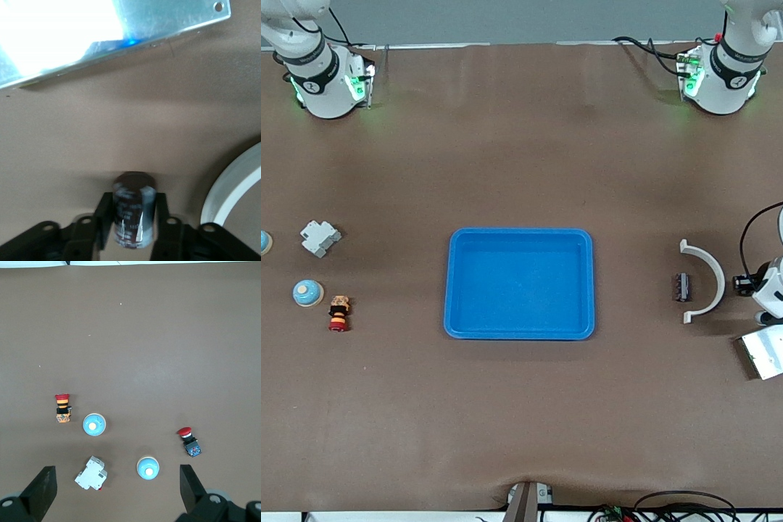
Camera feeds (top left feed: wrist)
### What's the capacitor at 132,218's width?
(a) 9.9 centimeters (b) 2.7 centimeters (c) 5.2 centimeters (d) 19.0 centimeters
(b) 2.7 centimeters

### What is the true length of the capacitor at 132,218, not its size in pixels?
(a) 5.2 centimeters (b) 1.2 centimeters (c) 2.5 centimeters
(a) 5.2 centimeters

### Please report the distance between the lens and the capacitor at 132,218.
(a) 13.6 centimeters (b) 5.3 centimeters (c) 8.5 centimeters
(a) 13.6 centimeters

